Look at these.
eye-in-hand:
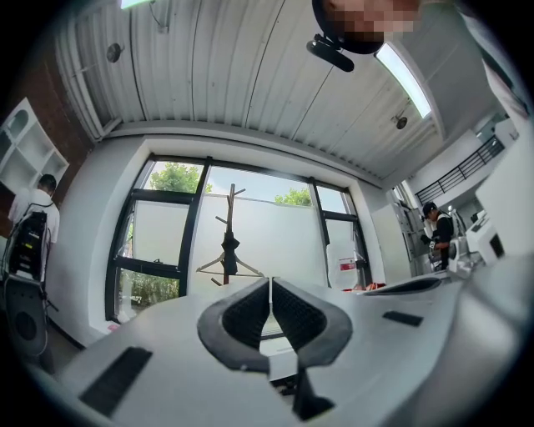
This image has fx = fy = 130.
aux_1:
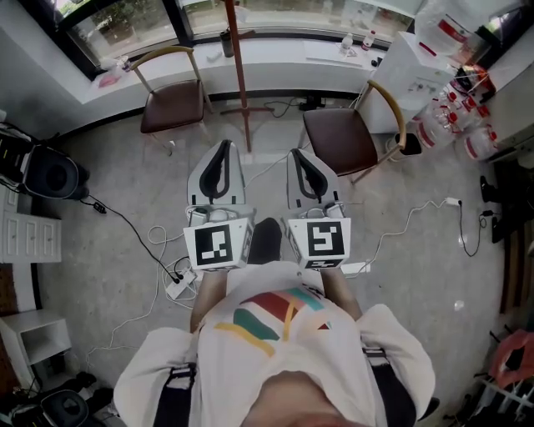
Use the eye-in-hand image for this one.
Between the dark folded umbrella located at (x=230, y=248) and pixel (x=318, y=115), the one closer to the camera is the dark folded umbrella located at (x=230, y=248).
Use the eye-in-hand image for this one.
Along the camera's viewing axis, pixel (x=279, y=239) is 1.5 m out.
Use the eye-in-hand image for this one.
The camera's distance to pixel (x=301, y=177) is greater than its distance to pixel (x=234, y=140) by 0.5 m.
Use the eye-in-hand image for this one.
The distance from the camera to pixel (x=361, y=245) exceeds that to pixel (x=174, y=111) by 0.7 m.
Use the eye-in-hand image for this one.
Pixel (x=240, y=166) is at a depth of 1.7 m.
